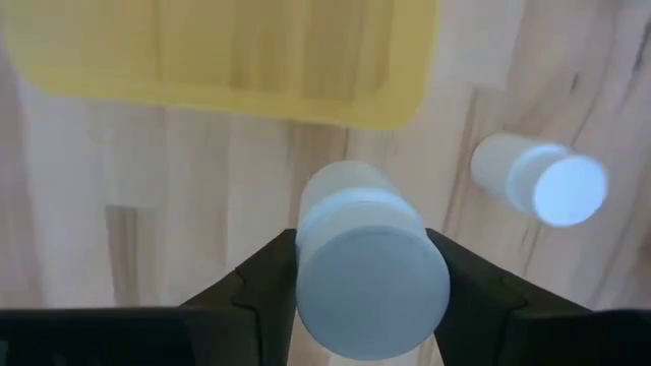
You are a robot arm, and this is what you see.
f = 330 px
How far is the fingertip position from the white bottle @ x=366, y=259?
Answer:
Looks like 32 mm.
